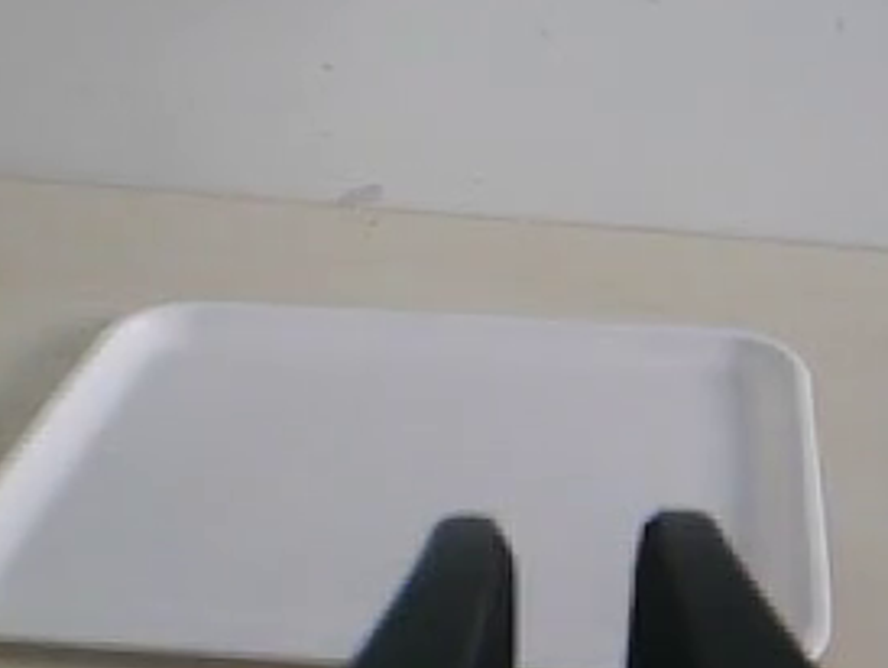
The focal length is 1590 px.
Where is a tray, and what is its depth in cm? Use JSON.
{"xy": [238, 478], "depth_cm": 52.4}
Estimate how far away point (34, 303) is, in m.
0.637
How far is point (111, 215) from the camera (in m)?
0.712
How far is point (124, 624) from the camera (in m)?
0.457
